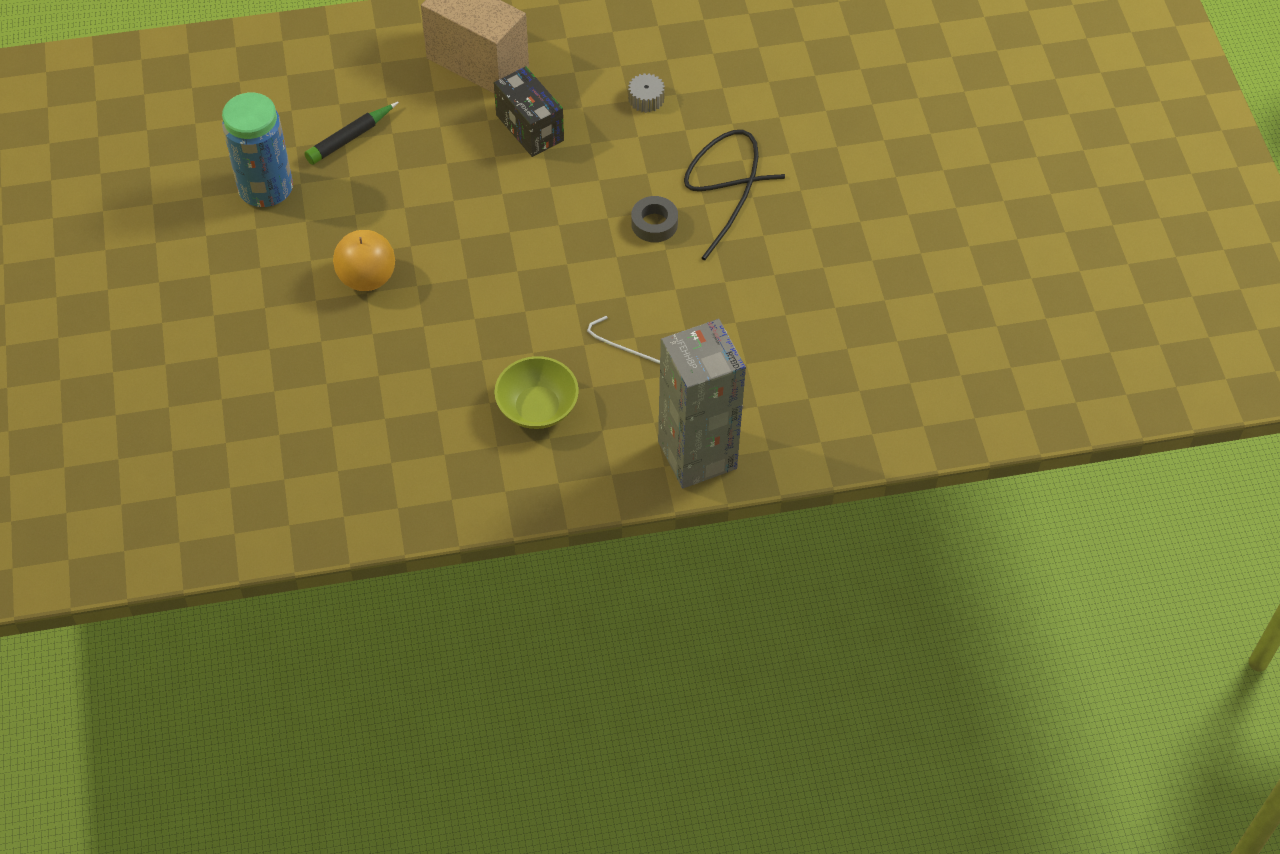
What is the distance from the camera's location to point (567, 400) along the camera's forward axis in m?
2.38

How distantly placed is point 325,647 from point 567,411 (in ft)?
2.81

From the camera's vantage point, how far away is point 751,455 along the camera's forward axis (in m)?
2.36

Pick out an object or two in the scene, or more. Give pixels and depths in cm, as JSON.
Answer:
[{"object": "box", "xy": [476, 38], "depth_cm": 258.1}]

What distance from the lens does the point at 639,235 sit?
252.1 cm

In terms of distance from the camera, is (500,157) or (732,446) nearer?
(732,446)

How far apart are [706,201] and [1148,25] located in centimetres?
64.8

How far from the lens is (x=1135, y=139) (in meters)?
2.62

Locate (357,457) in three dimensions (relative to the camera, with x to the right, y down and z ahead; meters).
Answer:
(-0.317, 0.034, 2.354)

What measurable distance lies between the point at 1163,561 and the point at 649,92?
111.0 cm

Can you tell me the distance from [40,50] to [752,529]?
1.23 m

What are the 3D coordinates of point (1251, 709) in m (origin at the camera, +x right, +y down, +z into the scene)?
(0.873, 0.403, 3.000)

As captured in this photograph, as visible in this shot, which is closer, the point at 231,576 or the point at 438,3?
the point at 231,576

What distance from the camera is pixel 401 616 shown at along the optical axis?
10.079ft

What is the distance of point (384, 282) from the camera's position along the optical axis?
245.9cm

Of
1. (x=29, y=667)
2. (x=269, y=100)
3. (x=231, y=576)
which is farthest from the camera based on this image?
(x=29, y=667)

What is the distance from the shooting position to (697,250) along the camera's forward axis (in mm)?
2516

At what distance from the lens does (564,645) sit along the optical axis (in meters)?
3.05
